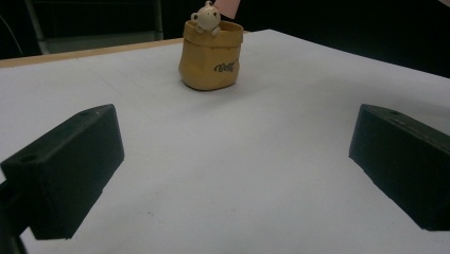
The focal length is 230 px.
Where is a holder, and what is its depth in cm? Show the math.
Location: (209, 52)
Endpoints: (183, 42), (240, 50)
Apparent size = √((240 − 183)² + (50 − 42)²) = 58 px
Actual size ≈ 7.4 cm
Distance from the camera = focal length × actual size / apparent size = 230 × 7.4 / 58 = 29.3 cm
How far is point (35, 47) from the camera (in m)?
1.296
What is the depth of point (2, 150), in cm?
18.5
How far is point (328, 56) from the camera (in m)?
0.521
